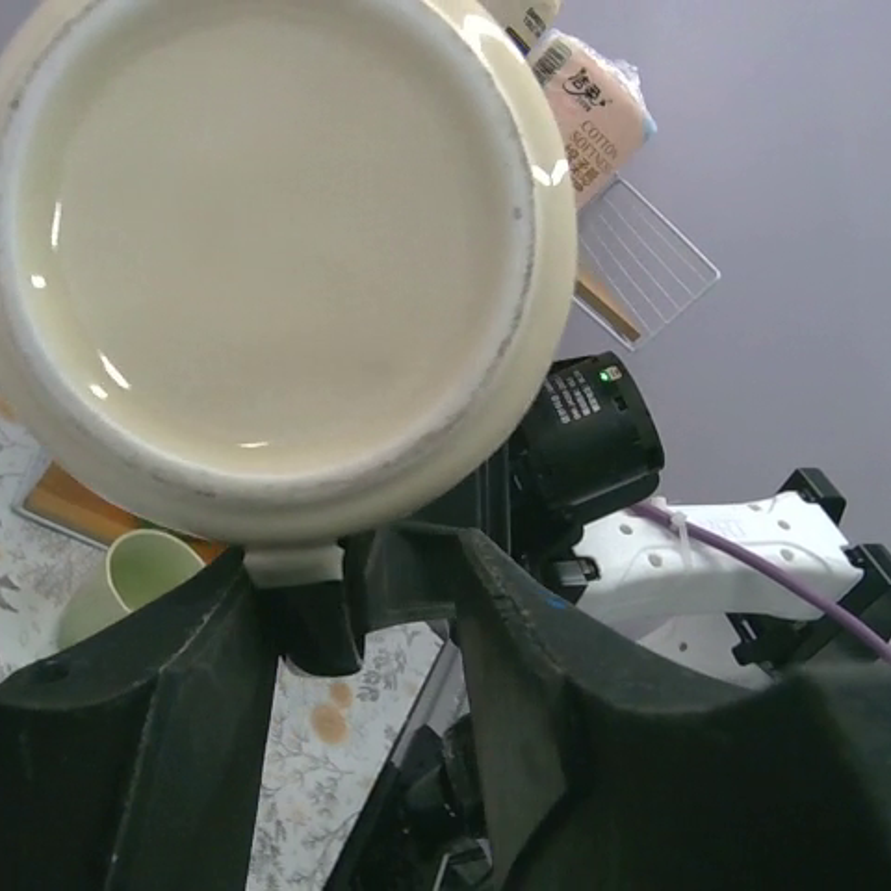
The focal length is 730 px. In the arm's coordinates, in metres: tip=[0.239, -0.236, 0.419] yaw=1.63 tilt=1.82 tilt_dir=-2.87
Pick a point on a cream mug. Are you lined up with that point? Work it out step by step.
Cream mug: pixel (264, 232)
Spot straight below the gripper: (363, 545)
Error right in the picture ≈ -0.053 m
Error up in the picture ≈ -0.023 m (measured in the arm's xy plane; from this camera angle, the point appears above the landing spot)
Picture right, in the arm's axes = (cos(yaw), sin(yaw)) = (cos(1.63), sin(1.63)) = (-0.059, 0.998)
Picture up, in the arm's axes = (-sin(yaw), cos(yaw)) = (-0.998, -0.059)
Move = error right * picture right + error up * picture up = -0.053 * (-0.059, 0.998) + (-0.023) * (-0.998, -0.059) = (0.026, -0.052) m
Target = tip + move = (0.239, -0.236) + (0.026, -0.052) = (0.265, -0.288) m
Length of the move = sqrt(0.026^2 + (-0.052)^2) = 0.058 m
Lined up (within 0.02 m)? 0.058 >= 0.02, so no
